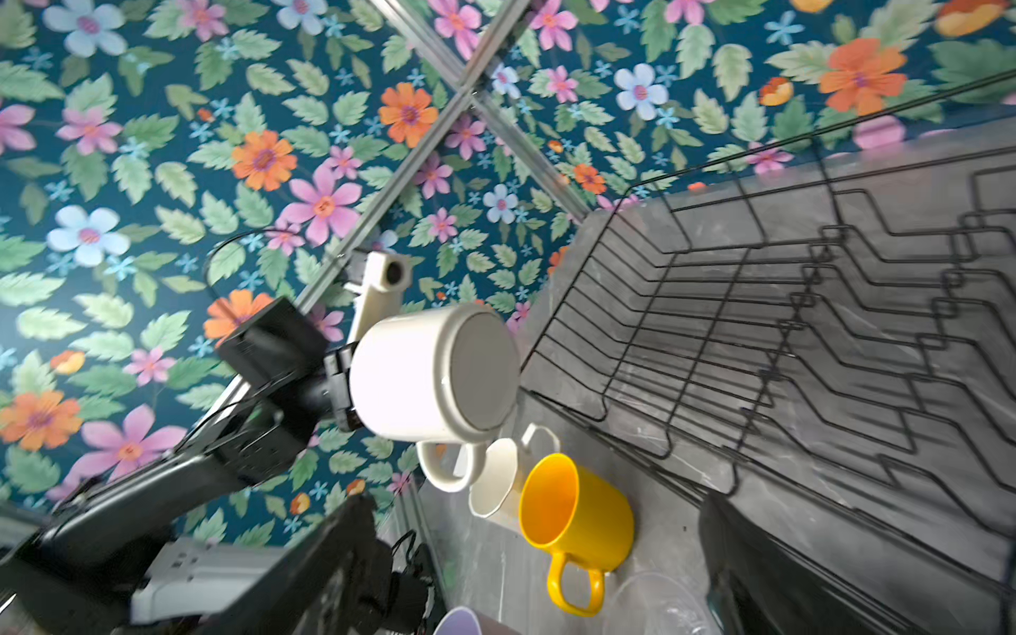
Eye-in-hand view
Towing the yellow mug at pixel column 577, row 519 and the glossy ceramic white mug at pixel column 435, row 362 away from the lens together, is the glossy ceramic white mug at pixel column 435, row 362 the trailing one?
yes
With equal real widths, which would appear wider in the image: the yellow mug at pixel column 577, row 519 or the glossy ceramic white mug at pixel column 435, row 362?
the glossy ceramic white mug
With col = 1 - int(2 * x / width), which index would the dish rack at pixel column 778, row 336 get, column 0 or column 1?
column 0
